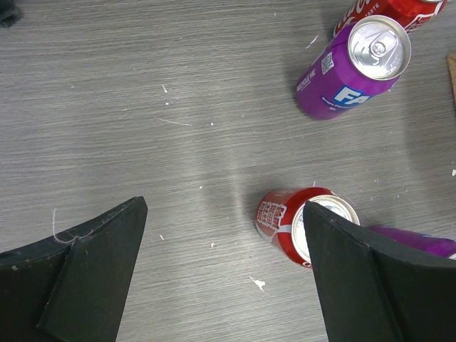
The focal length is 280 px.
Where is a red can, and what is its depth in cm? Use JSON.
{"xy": [279, 221], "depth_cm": 21.7}
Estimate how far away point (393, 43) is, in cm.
22.0
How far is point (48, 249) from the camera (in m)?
0.078
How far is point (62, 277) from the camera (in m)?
0.074
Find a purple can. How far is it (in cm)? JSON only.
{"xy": [361, 63], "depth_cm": 21.9}
